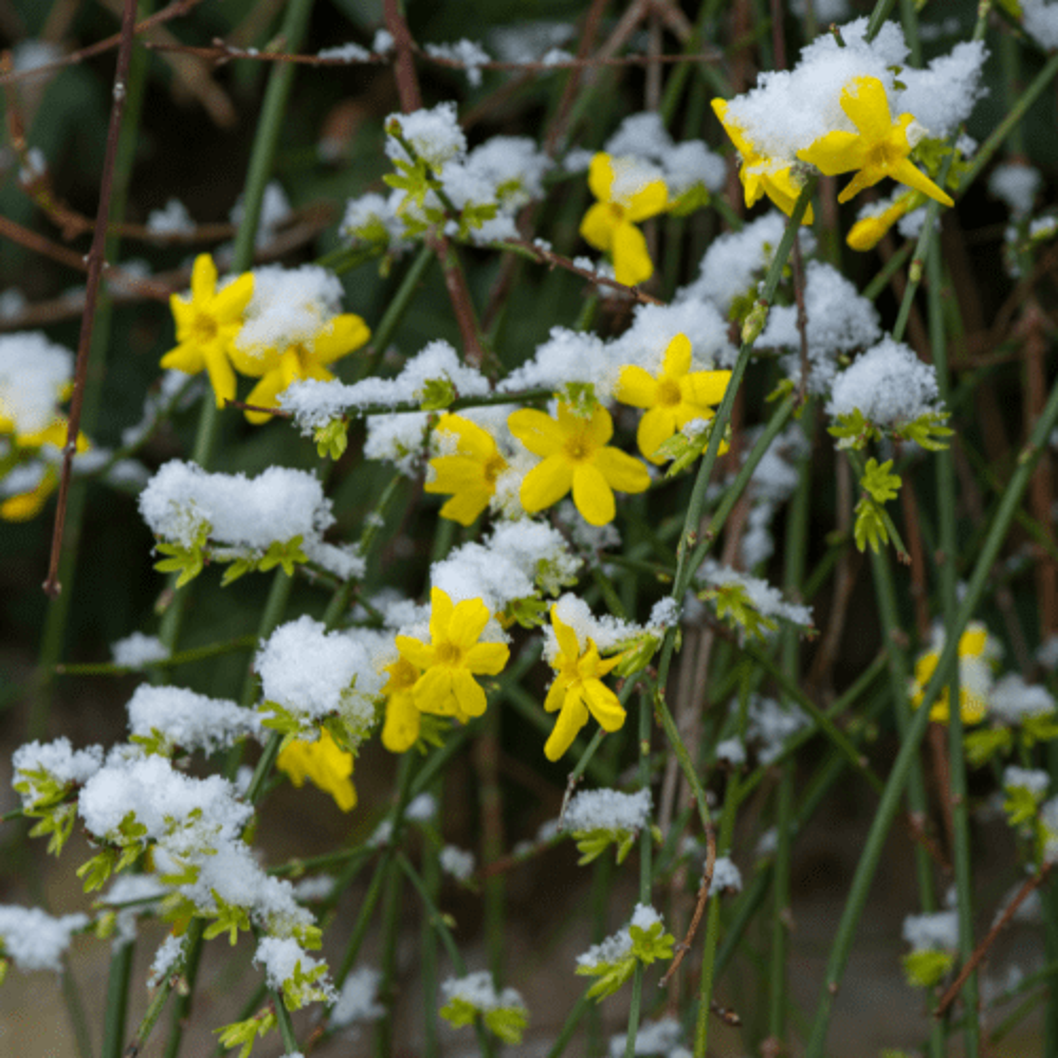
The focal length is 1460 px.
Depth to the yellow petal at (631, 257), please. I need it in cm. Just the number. 33
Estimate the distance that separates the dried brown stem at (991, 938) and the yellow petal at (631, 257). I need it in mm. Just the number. 167
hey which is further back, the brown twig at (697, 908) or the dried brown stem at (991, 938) dried brown stem
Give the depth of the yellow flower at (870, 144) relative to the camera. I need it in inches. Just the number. 10
